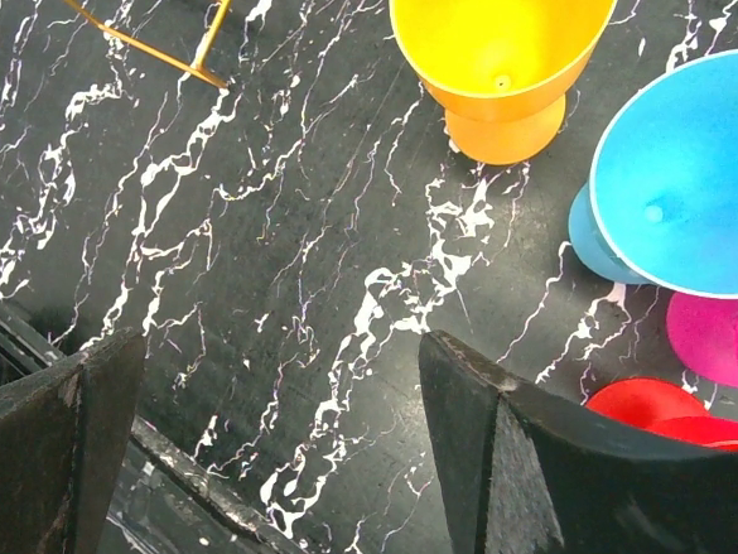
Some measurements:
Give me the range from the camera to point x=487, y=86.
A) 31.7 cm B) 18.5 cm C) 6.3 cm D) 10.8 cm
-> A
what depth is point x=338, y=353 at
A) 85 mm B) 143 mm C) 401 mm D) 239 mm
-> C
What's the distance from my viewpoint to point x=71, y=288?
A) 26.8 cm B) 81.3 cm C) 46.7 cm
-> C
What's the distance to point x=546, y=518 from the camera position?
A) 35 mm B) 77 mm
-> B
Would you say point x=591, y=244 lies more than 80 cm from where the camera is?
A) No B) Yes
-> A
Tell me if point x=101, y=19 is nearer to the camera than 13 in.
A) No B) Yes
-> A
